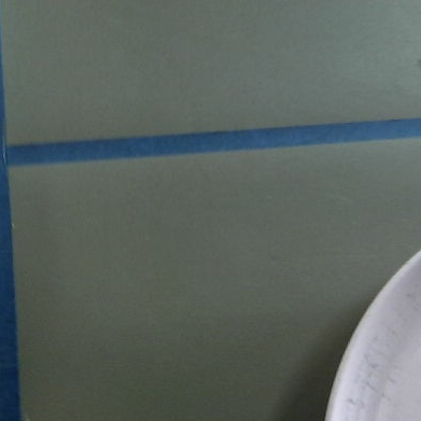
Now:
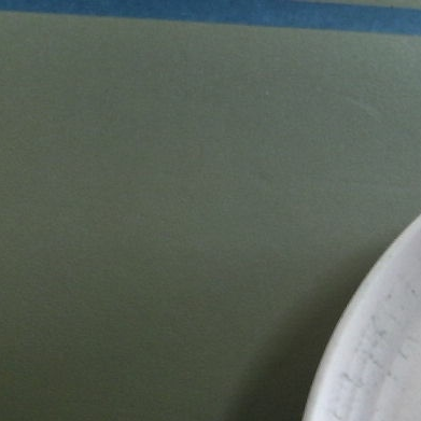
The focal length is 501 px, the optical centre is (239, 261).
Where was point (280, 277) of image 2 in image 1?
[294, 330]
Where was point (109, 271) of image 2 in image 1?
[169, 340]
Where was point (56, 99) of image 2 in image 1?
[119, 220]
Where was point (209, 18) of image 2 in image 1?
[221, 148]
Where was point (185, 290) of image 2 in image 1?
[226, 348]
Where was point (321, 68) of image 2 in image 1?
[306, 173]
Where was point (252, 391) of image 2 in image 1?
[283, 418]
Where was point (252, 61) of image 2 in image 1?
[255, 175]
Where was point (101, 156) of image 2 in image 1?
[155, 257]
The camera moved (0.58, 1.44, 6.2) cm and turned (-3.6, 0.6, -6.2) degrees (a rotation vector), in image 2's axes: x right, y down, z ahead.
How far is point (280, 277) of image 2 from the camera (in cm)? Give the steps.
Same point in image 1: (294, 330)
Lens distortion: small
Corrected for the turn = (294, 330) rotated by (3.6, -0.6, 6.2) degrees = (282, 303)
Disparity in y = 303 - 277 = 26 px
Pixels from centre = 303 - 261 = 42 px
Depth = (focal length * move down - pixels from centre * move ahead) / disparity = (501 * 1.44 - 42 * 6.2) / 26 = (721.44 - 260.4) / 26 = 461.04 / 26 = 17.7 cm
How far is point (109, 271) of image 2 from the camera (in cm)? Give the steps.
Same point in image 1: (169, 340)
Lens distortion: small
Corrected for the turn = (169, 340) rotated by (3.6, -0.6, 6.2) degrees = (158, 300)
Disparity in x = 158 - 109 = 49 px
Pixels from centre = 158 - 239 = -81 px
Depth = (focal length * move right - pixels from centre * move ahead) / disparity = (501 * 0.58 - (-81) * 6.2) / 49 = (290.58 - (-502.2)) / 49 = 792.78 / 49 = 16.2 cm
